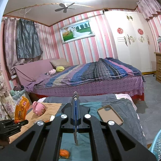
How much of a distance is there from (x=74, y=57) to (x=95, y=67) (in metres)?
1.674

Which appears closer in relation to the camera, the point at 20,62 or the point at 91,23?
the point at 20,62

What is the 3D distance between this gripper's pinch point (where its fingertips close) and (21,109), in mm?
233

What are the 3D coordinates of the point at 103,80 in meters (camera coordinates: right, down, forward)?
(0.263, 0.005, 0.868)

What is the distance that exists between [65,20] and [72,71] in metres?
2.445

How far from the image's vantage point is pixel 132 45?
5.510 ft

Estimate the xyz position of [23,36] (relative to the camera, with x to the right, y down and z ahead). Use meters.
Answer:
(-1.460, -1.151, 1.307)

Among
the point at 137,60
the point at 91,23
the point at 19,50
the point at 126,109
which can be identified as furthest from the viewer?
the point at 91,23

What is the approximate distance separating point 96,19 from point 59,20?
1530 millimetres

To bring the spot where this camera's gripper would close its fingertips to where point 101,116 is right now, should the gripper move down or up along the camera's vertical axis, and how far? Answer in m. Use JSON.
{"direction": "down", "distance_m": 0.124}

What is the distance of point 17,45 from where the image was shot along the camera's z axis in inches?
48.42

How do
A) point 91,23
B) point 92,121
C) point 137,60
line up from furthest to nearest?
point 91,23 → point 137,60 → point 92,121

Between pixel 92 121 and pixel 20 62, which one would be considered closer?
pixel 92 121

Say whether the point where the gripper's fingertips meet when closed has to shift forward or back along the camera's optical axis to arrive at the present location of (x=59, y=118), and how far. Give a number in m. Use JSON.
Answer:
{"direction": "back", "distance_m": 0.056}

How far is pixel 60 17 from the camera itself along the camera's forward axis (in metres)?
2.158

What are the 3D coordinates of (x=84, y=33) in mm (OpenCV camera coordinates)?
(179, -1766, 2450)

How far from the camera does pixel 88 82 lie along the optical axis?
3.025 feet

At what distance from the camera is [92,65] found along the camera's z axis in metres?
1.909

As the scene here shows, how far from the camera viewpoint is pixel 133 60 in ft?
5.952

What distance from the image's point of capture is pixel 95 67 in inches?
56.36

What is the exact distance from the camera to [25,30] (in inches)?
52.50

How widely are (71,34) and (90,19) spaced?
0.986 m

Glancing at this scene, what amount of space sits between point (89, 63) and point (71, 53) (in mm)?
972

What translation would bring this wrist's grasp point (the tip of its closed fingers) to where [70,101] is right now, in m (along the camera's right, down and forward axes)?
(-0.059, 0.102, 0.350)

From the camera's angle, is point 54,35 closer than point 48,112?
No

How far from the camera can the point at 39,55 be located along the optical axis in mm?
1975

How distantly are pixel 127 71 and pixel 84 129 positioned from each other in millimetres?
964
